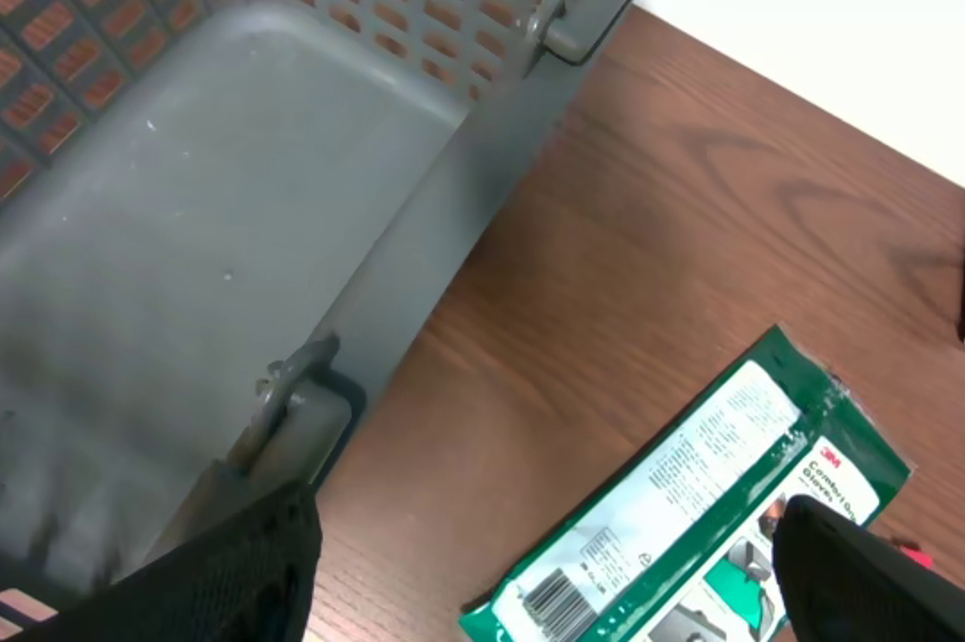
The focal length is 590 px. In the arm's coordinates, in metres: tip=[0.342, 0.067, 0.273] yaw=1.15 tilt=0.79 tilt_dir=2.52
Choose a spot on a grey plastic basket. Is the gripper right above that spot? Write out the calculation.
Grey plastic basket: pixel (244, 158)
Spot straight below the gripper: (445, 512)
Offset right in the image ≈ -0.145 m
Offset up in the image ≈ 0.219 m
Image right, in the arm's axes = (cos(yaw), sin(yaw)) = (cos(1.15), sin(1.15)) = (0.408, 0.913)
Image up, in the arm's axes = (-sin(yaw), cos(yaw)) = (-0.913, 0.408)
Move = offset right × image right + offset up × image up = -0.145 × (0.408, 0.913) + 0.219 × (-0.913, 0.408) = (-0.259, -0.043) m
Target = tip + move = (0.342, 0.067) + (-0.259, -0.043) = (0.083, 0.024) m
Distance to move = √((-0.259)² + (-0.043)²) = 0.263 m
Lined up (within 0.02 m)? 0.263 ≥ 0.02, so no
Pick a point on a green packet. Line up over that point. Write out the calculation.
Green packet: pixel (652, 569)
Spot straight below the gripper: (445, 512)
Offset right in the image ≈ 0.126 m
Offset up in the image ≈ -0.032 m
Image right, in the arm's axes = (cos(yaw), sin(yaw)) = (cos(1.15), sin(1.15)) = (0.408, 0.913)
Image up, in the arm's axes = (-sin(yaw), cos(yaw)) = (-0.913, 0.408)
Move = offset right × image right + offset up × image up = 0.126 × (0.408, 0.913) + (-0.032) × (-0.913, 0.408) = (0.081, 0.102) m
Target = tip + move = (0.342, 0.067) + (0.081, 0.102) = (0.423, 0.169) m
Distance to move = √(0.081² + 0.102²) = 0.130 m
Lined up already (within 0.02 m)? 0.130 ≥ 0.02, so no
